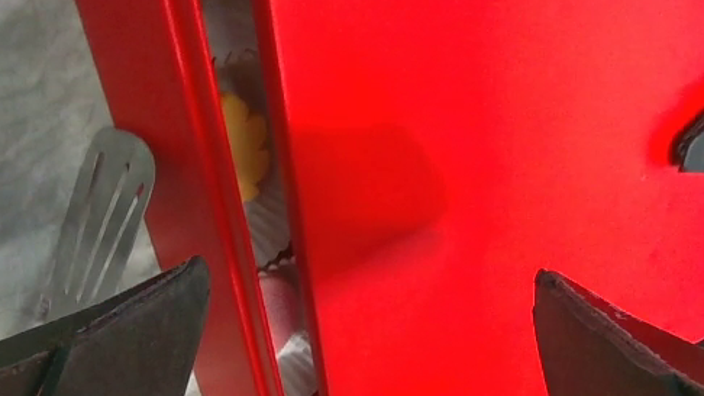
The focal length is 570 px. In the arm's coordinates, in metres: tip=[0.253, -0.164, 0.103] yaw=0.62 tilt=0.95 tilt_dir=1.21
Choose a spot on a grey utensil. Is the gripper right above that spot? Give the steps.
Grey utensil: at (115, 179)
Spot straight below the gripper: (311, 251)
Gap right in the image ≈ -0.029 m
Gap up in the image ≈ 0.016 m
Image right, in the arm's axes = (cos(yaw), sin(yaw)) = (cos(0.62), sin(0.62)) = (0.814, 0.581)
Image up, in the arm's axes = (-sin(yaw), cos(yaw)) = (-0.581, 0.814)
Move = gap right × image right + gap up × image up = -0.029 × (0.814, 0.581) + 0.016 × (-0.581, 0.814) = (-0.033, -0.004) m
Goal = tip + move = (0.253, -0.164) + (-0.033, -0.004) = (0.220, -0.168) m
Distance to move = √((-0.033)² + (-0.004)²) = 0.033 m
Lined up (within 0.02 m)? 0.033 ≥ 0.02, so no
